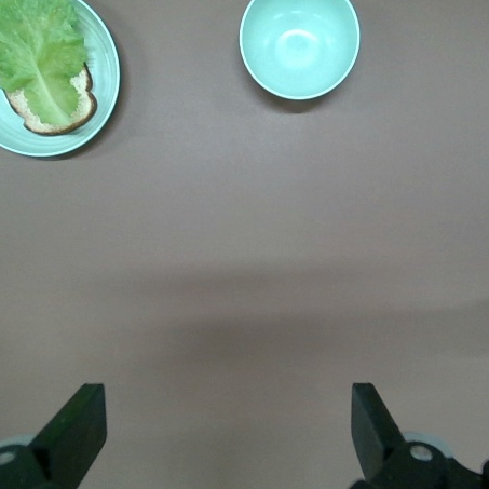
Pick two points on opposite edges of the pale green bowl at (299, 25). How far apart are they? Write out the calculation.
Physical size ≈ 13.6 cm
Edges: (240, 37), (358, 37)
Apparent size = 358 - 240 = 118 px
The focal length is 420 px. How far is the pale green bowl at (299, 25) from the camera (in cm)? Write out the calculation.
Depth = focal length × physical size / apparent size = 420 × 13.6 / 118 = 48.4 cm
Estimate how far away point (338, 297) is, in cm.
56.0
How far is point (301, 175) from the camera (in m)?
0.540
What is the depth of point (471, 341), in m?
0.572
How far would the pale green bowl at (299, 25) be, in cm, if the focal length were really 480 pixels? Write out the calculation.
Depth = focal length × physical size / apparent size = 480 × 13.6 / 118 = 55.3 cm
